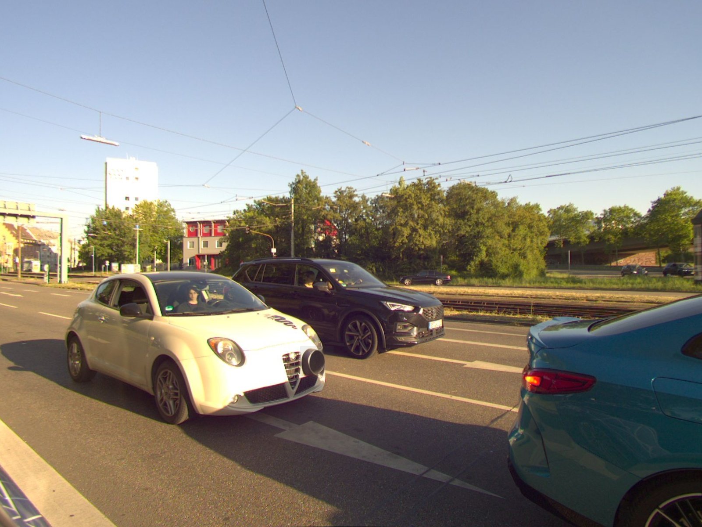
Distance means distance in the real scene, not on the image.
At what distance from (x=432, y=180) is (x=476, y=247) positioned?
28.1 feet

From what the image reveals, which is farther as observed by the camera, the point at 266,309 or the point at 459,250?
the point at 459,250

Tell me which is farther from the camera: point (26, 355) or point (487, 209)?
point (487, 209)

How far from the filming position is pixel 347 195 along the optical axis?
56798 mm

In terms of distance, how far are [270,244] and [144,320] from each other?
208ft

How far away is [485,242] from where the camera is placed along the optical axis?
4855 cm

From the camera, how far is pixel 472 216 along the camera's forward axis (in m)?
46.8

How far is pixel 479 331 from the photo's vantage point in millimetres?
10332

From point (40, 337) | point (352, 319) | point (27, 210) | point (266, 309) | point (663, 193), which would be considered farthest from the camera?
point (663, 193)

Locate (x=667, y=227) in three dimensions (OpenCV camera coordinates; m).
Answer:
(53.42, -5.86, 74.67)

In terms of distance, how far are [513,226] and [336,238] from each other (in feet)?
81.7

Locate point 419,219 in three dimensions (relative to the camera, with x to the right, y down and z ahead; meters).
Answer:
(7.67, -4.75, 49.04)

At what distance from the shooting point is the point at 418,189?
4847 centimetres

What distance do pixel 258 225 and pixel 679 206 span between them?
67.9 meters

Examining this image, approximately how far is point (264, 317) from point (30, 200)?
124ft

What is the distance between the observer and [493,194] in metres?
49.2

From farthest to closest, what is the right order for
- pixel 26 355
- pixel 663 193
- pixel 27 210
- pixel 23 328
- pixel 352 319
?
pixel 663 193
pixel 27 210
pixel 23 328
pixel 26 355
pixel 352 319

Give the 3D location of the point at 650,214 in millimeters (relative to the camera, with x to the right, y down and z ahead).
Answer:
(50414, -7925, 74289)

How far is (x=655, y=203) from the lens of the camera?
76154mm

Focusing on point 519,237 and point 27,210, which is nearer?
point 27,210

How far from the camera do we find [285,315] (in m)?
5.09

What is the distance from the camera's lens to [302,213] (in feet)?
206

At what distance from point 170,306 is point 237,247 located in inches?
2778
